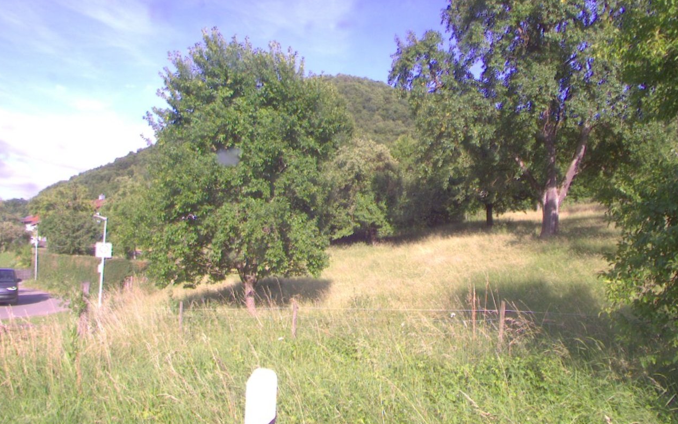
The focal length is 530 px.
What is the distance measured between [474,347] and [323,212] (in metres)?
9.75

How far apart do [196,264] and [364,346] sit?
31.2 feet

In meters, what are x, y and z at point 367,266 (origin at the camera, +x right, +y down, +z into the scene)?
(1.57, 2.82, 28.31)

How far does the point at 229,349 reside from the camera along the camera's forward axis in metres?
7.78

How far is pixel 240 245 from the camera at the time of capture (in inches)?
604

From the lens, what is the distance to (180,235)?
44.1ft

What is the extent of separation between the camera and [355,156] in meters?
36.1

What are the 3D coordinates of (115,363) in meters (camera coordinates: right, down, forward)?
(-3.24, 2.12, 7.60)

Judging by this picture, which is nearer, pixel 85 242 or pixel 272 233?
pixel 272 233

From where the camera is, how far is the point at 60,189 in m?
65.6

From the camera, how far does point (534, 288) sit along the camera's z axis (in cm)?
1432

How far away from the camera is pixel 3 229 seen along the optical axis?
64801mm

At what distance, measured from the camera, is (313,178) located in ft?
52.5

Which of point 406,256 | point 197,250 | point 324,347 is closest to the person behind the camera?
point 324,347

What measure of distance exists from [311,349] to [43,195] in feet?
217

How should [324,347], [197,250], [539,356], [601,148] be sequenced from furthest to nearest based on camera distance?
[601,148] > [197,250] > [324,347] > [539,356]

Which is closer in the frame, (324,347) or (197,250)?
(324,347)

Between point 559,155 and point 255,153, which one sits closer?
point 255,153

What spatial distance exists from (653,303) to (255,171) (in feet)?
34.2

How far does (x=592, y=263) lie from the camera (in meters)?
16.3

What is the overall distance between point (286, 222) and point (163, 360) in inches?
270

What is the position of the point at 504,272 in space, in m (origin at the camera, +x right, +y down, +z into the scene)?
(5.75, 2.02, 18.01)

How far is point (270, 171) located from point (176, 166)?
276 cm
